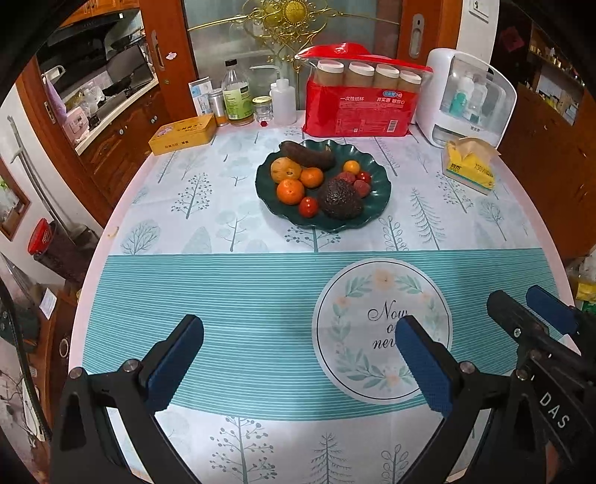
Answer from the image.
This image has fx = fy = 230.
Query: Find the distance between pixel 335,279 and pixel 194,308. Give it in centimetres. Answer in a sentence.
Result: It's about 20.0 cm.
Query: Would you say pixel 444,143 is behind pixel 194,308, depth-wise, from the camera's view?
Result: yep
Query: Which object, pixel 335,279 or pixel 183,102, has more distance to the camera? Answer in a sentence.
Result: I think pixel 183,102.
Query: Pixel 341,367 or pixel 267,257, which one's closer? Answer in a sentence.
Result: The closer one is pixel 341,367.
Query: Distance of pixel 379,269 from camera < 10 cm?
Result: nope
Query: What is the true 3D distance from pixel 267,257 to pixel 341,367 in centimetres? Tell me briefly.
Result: Close to 18.2 cm.
